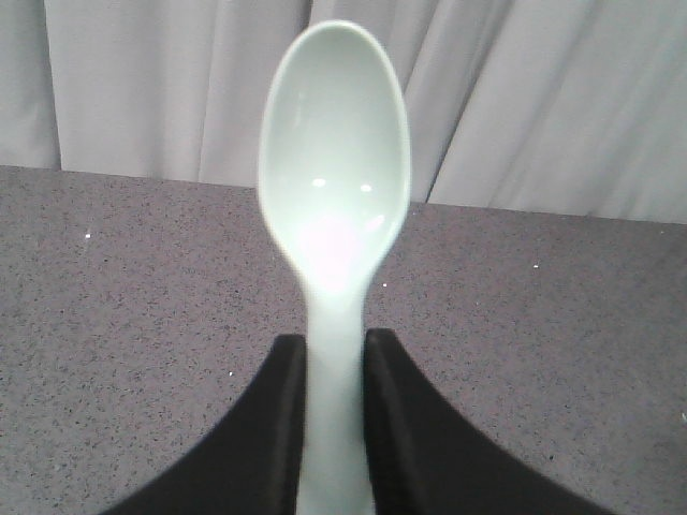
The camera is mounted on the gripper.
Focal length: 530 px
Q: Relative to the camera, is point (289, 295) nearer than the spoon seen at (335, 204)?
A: nope
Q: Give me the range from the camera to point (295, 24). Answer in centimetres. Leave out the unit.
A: 60
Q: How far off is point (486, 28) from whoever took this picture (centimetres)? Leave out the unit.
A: 64
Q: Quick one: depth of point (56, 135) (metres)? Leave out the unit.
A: 0.64
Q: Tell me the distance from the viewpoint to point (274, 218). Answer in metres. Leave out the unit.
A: 0.13
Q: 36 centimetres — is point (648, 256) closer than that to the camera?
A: nope
